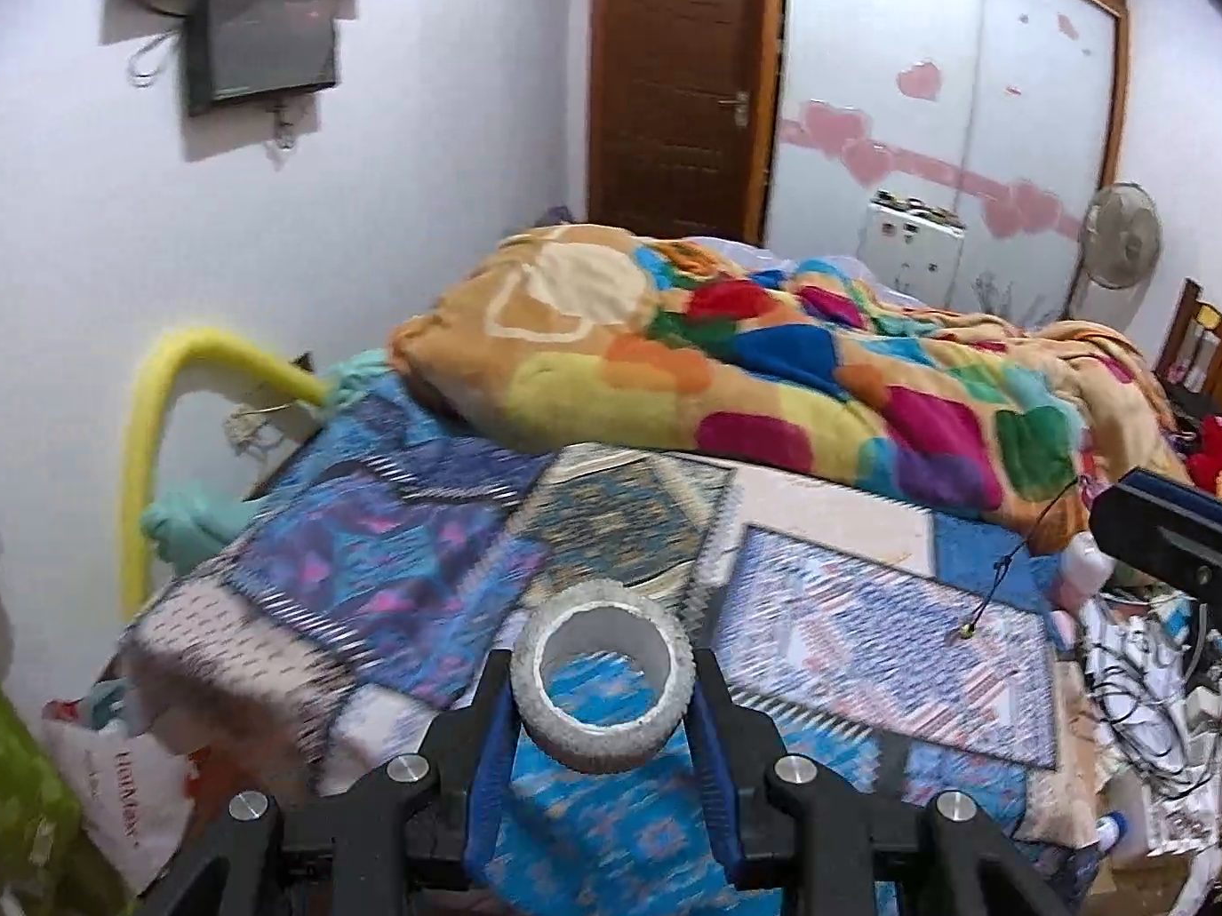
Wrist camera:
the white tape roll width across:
3.6 cm
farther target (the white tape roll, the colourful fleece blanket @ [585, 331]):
The colourful fleece blanket
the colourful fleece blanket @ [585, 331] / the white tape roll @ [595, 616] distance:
63.1 cm
